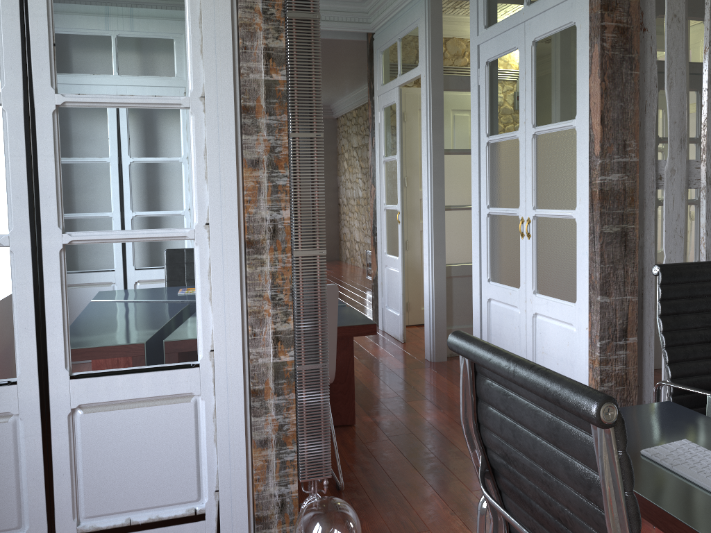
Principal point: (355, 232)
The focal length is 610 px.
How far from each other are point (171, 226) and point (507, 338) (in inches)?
89.0

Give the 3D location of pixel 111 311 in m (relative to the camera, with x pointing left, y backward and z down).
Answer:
(0.79, -1.99, 0.26)

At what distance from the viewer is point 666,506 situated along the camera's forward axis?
1.06 meters

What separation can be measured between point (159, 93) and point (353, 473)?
188 cm

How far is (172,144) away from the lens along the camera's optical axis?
201cm

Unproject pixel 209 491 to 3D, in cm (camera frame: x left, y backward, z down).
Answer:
(50, -209, 88)

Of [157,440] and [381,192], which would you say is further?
[381,192]

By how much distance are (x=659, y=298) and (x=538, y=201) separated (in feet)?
4.06

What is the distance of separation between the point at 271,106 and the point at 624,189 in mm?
1368

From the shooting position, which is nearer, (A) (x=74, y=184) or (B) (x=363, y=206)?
(A) (x=74, y=184)

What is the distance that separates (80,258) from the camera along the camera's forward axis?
6.41 ft

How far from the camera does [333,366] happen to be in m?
2.62

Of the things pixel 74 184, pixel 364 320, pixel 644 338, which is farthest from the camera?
pixel 364 320

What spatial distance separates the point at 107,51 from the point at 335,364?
1496mm

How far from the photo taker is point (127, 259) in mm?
1992

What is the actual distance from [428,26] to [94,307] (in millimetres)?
3382

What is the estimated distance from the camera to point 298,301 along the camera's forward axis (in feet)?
6.87

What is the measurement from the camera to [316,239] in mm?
2098

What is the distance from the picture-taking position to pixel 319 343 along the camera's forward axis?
2120 mm

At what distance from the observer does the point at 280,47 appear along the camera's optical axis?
2.05 m

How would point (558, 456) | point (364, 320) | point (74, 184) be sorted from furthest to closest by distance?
1. point (364, 320)
2. point (74, 184)
3. point (558, 456)

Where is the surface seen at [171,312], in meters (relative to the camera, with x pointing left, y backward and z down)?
(0.61, -2.04, 0.27)

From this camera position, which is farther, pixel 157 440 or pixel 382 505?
pixel 382 505
